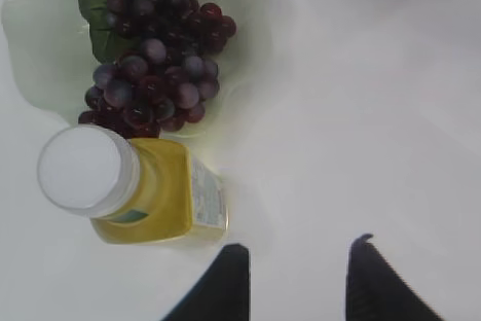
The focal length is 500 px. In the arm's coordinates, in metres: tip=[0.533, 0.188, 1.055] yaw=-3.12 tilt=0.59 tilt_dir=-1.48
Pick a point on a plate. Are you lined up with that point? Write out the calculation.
Plate: at (31, 30)
Going straight down, the gripper lands at: (308, 265)
Gap right in the picture ≈ -0.224 m
Gap up in the picture ≈ 0.184 m
Picture right, in the arm's axes = (cos(yaw), sin(yaw)) = (cos(-3.12), sin(-3.12)) = (-1.000, -0.022)
Picture up, in the arm's axes = (-sin(yaw), cos(yaw)) = (0.022, -1.000)
Move = gap right × picture right + gap up × picture up = -0.224 × (-1.000, -0.022) + 0.184 × (0.022, -1.000) = (0.228, -0.179) m
Target = tip + move = (0.533, 0.188) + (0.228, -0.179) = (0.761, 0.009) m
Length of the move = √(0.228² + (-0.179)²) = 0.290 m
Lined up (within 0.02 m)? 0.290 ≥ 0.02, so no
